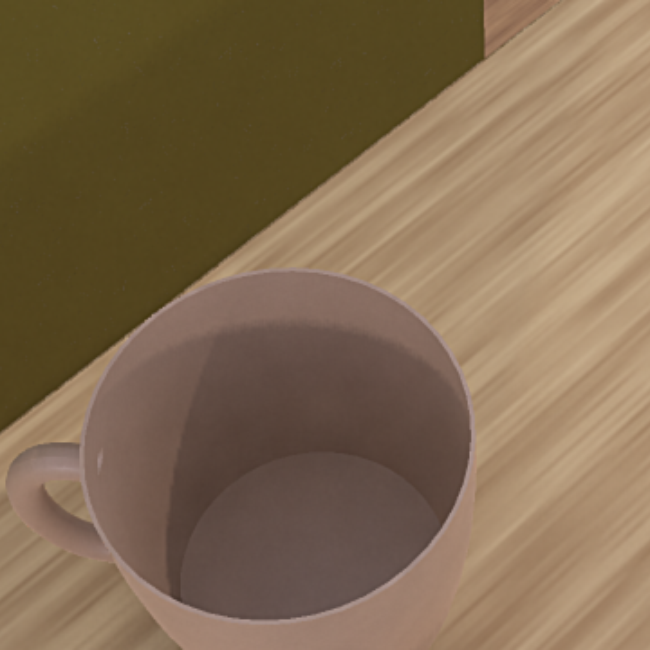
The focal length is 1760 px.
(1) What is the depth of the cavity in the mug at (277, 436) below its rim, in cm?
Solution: 9.3
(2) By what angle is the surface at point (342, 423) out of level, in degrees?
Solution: 81
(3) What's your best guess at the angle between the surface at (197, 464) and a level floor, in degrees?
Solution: 81
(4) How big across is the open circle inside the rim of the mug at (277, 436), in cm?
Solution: 9.7
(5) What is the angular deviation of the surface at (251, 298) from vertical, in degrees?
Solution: 1
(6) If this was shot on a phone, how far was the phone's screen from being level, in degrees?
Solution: 30
